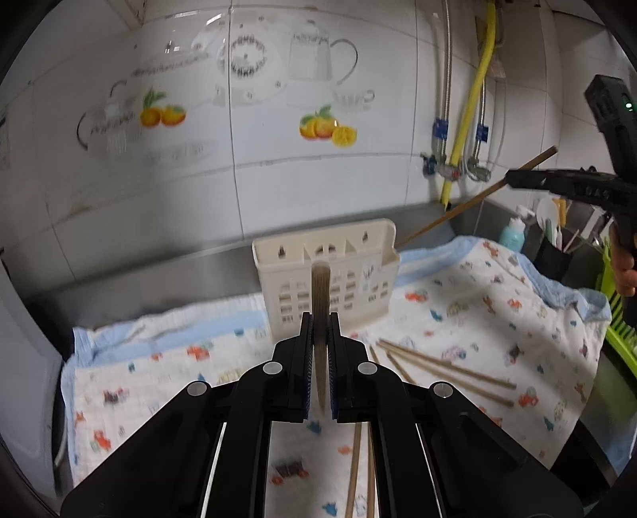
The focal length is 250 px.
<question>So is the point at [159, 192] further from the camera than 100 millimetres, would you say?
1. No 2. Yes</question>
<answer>2</answer>
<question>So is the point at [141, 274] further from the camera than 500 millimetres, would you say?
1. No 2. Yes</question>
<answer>1</answer>
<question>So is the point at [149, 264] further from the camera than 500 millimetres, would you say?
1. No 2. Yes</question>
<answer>1</answer>
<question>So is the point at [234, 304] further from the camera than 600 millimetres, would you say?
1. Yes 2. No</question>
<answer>2</answer>
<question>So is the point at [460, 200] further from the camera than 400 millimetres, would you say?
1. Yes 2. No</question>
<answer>1</answer>
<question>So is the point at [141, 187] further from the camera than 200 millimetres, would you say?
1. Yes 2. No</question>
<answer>1</answer>
